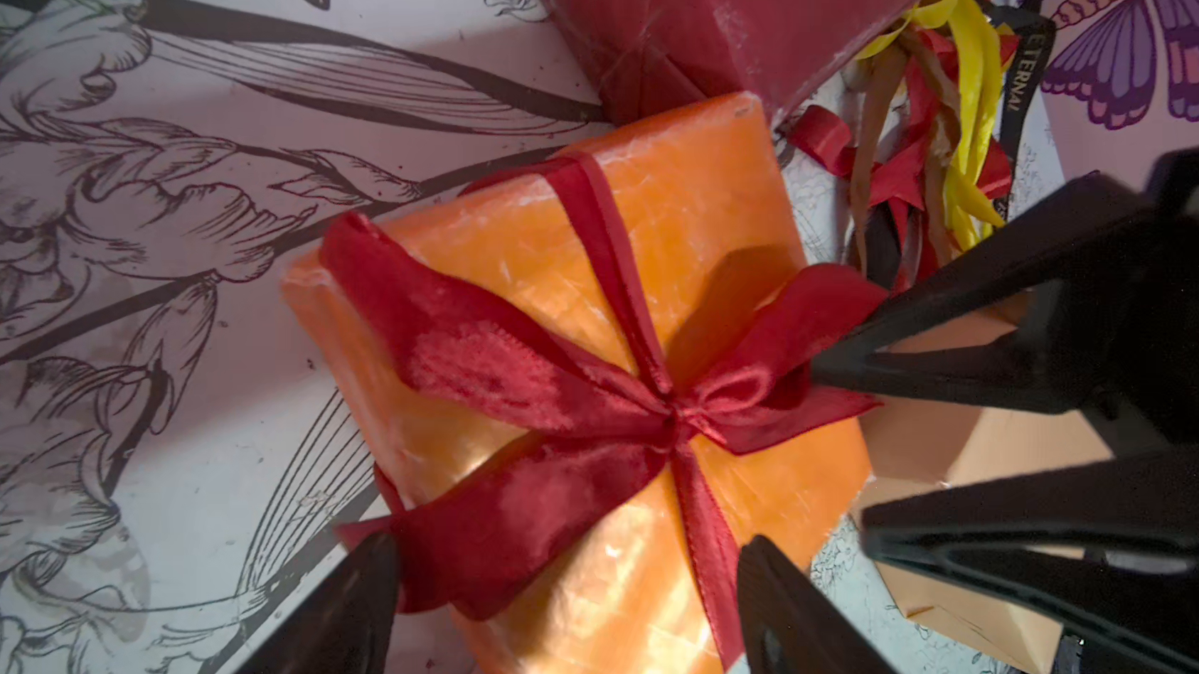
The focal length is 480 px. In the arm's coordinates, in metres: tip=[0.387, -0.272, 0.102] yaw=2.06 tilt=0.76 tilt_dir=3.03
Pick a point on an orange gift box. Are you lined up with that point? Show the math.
Orange gift box: pixel (601, 650)
Where the gripper would land if lowered vertically: (560, 552)
Error right in the image ~ 0.013 m
Error up in the image ~ -0.024 m
Image right, in the arm's axes = (cos(yaw), sin(yaw)) = (cos(2.06), sin(2.06)) = (-0.470, 0.883)
Image up, in the arm's axes = (-sin(yaw), cos(yaw)) = (-0.883, -0.470)
Move = error right * image right + error up * image up = 0.013 * (-0.470, 0.883) + (-0.024) * (-0.883, -0.470) = (0.015, 0.023) m
Target = tip + move = (0.387, -0.272) + (0.015, 0.023) = (0.402, -0.249) m
Length of the move = sqrt(0.015**2 + 0.023**2) = 0.027 m
Lined up (within 0.02 m)? 0.027 >= 0.02, so no
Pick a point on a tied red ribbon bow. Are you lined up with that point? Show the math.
Tied red ribbon bow: pixel (615, 425)
Where the gripper would land if lowered vertically: (560, 552)
Error right in the image ~ 0.010 m
Error up in the image ~ 0.024 m
Image right, in the arm's axes = (cos(yaw), sin(yaw)) = (cos(2.06), sin(2.06)) = (-0.470, 0.883)
Image up, in the arm's axes = (-sin(yaw), cos(yaw)) = (-0.883, -0.470)
Move = error right * image right + error up * image up = 0.010 * (-0.470, 0.883) + 0.024 * (-0.883, -0.470) = (-0.026, -0.002) m
Target = tip + move = (0.387, -0.272) + (-0.026, -0.002) = (0.361, -0.274) m
Length of the move = sqrt((-0.026)**2 + (-0.002)**2) = 0.026 m
Lined up (within 0.02 m)? 0.026 >= 0.02, so no
